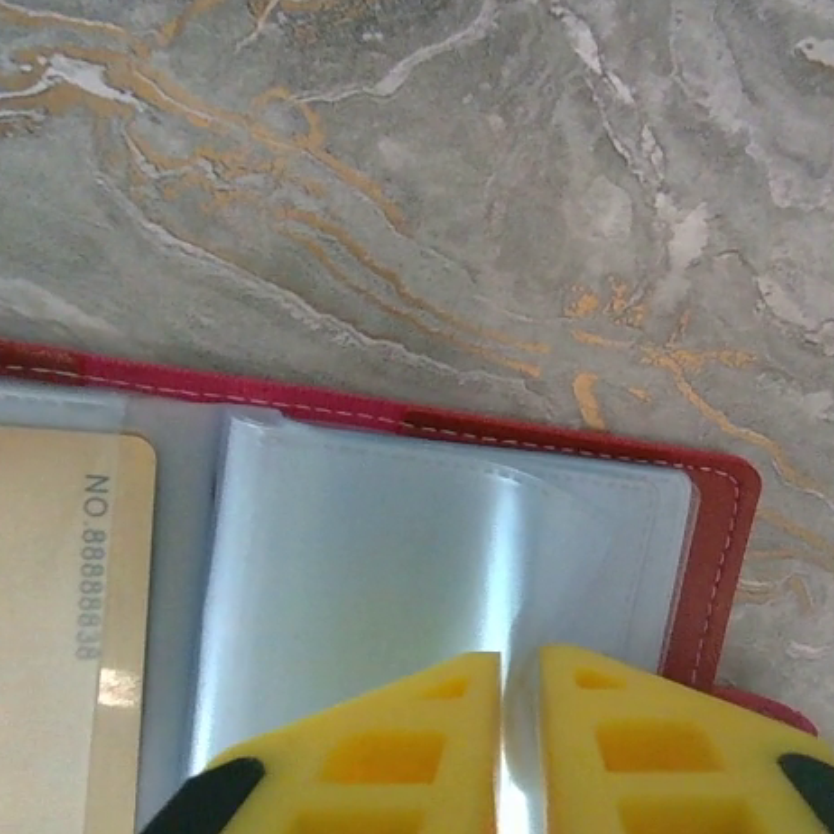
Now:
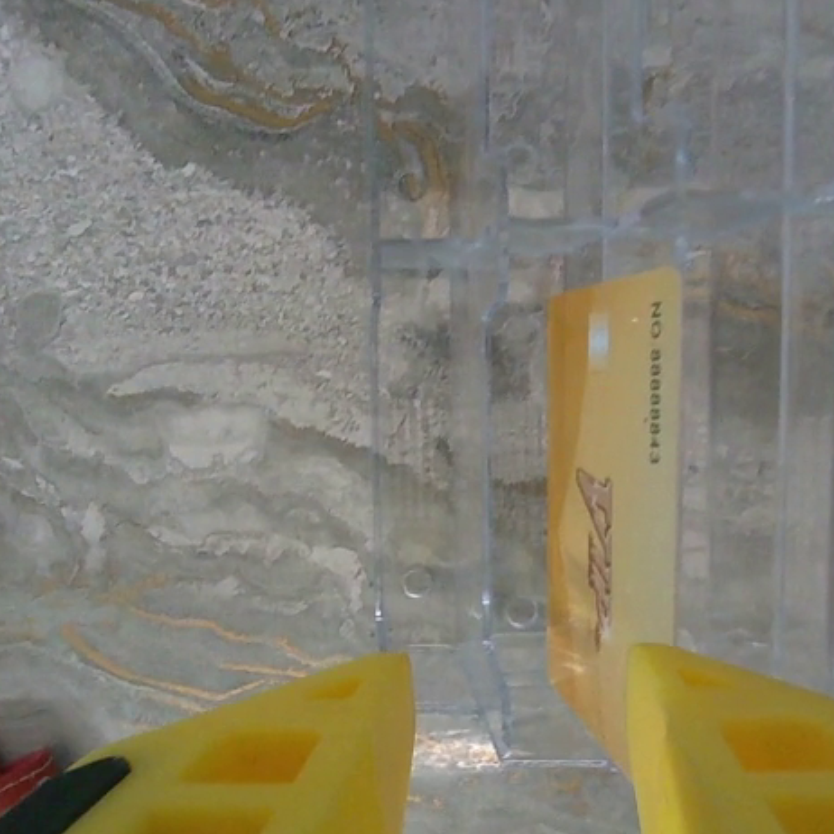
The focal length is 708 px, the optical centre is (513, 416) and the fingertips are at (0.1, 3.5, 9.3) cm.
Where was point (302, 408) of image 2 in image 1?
out of view
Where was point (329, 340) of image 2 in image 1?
out of view
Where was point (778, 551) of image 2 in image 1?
out of view
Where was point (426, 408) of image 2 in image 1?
out of view
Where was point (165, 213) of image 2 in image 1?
out of view
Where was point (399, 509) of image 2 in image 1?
out of view
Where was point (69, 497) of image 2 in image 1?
[676, 181]
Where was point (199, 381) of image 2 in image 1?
out of view
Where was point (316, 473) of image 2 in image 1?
out of view
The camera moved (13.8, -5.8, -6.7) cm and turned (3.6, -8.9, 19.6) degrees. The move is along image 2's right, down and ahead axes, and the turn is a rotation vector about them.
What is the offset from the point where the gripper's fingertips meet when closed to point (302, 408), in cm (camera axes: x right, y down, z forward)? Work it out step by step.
In image 1: out of view, so can't triangulate
Estimated depth: about 17.4 cm
Right of the camera = (x - centre x) * depth / focal length = (302 - 513) * 17.4 / 708 = -5.2 cm
Down from the camera = (y - centre y) * depth / focal length = (408 - 416) * 17.4 / 708 = -0.2 cm
From the fingertips = (right, down, depth) - fingertips = (-5.2, -0.2, 17.4) - (0.1, 3.5, 9.3) = (-5.3, -3.7, 8.1) cm
Between the fingers? no
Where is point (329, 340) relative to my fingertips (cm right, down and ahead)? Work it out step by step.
In image 1: out of view, so can't triangulate
Estimated depth: about 17.4 cm
Right of the camera = (x - centre x) * depth / focal length = (329 - 513) * 17.4 / 708 = -4.5 cm
Down from the camera = (y - centre y) * depth / focal length = (340 - 416) * 17.4 / 708 = -1.9 cm
From the fingertips = (right, down, depth) - fingertips = (-4.5, -1.9, 17.4) - (0.1, 3.5, 9.3) = (-4.6, -5.4, 8.1) cm
Between the fingers? no
